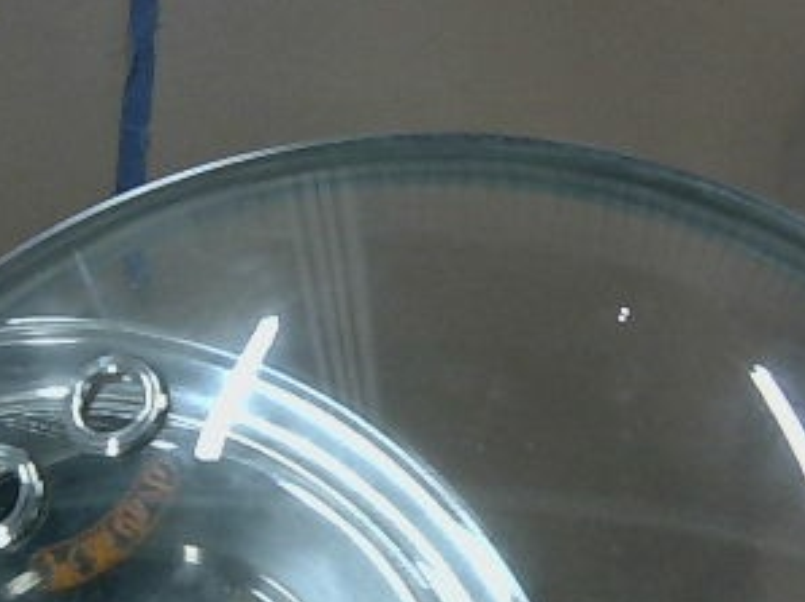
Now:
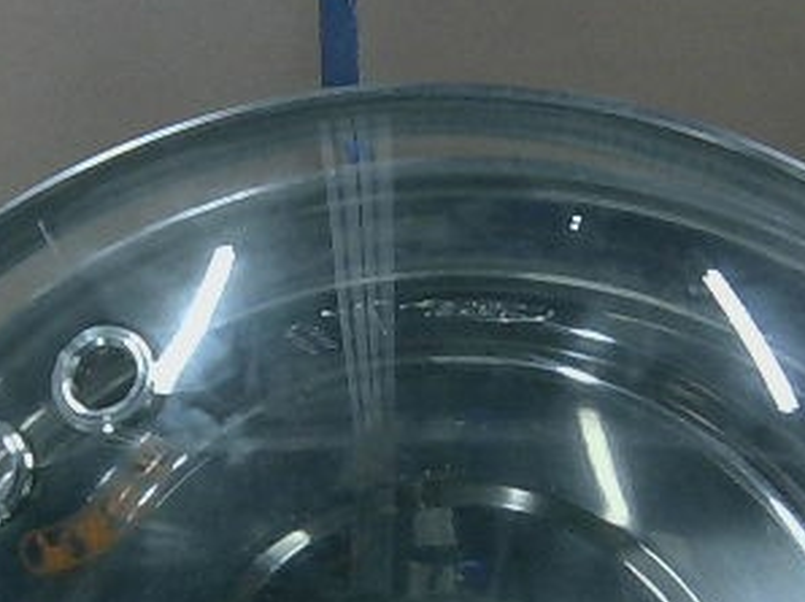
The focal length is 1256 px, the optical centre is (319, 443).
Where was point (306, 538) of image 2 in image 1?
[37, 572]
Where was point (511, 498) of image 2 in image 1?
[194, 556]
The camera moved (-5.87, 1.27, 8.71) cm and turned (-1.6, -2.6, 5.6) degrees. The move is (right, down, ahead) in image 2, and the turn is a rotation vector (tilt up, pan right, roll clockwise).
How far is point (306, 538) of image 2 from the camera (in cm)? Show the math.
Same point in image 1: (37, 572)
Lens distortion: small
Corrected for the turn = (37, 572) rotated by (1.6, 2.6, -5.6) degrees = (109, 560)
Disparity in x = 109 - 306 = -197 px
Pixels from centre = 109 - 319 = -210 px
Depth = (focal length * move right - pixels from centre * move ahead) / disparity = (1256 * (-5.87) - (-210) * 8.71) / (-197) = (-7372.72 - (-1829.1)) / (-197) = -5543.62 / (-197) = 28.1 cm
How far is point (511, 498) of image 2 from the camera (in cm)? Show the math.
Same point in image 1: (194, 556)
Lens distortion: small
Corrected for the turn = (194, 556) rotated by (1.6, 2.6, -5.6) degrees = (261, 529)
Disparity in x = 261 - 511 = -250 px
Pixels from centre = 261 - 319 = -58 px
Depth = (focal length * move right - pixels from centre * move ahead) / disparity = (1256 * (-5.87) - (-58) * 8.71) / (-250) = (-7372.72 - (-505.18)) / (-250) = -6867.54 / (-250) = 27.5 cm
